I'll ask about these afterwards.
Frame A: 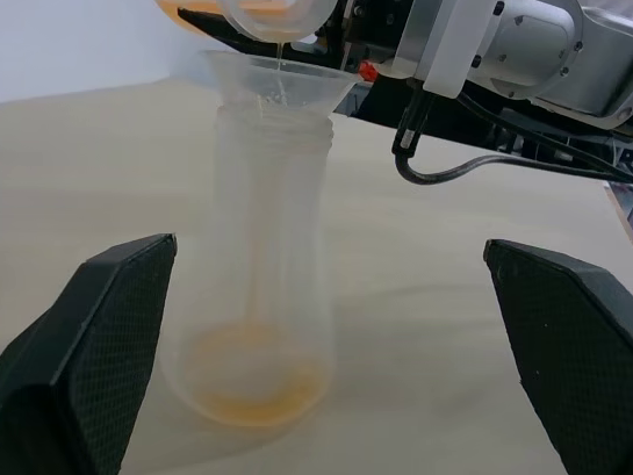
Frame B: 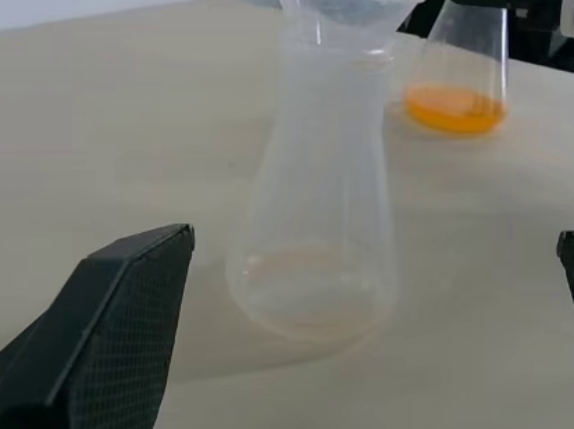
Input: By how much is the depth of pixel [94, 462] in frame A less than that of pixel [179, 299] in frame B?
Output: 4 centimetres
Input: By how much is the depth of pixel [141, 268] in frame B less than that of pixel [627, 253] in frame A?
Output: 43 centimetres
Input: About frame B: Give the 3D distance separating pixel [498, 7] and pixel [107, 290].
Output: 38 centimetres
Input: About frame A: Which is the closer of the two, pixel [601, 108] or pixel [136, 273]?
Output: Pixel [136, 273]
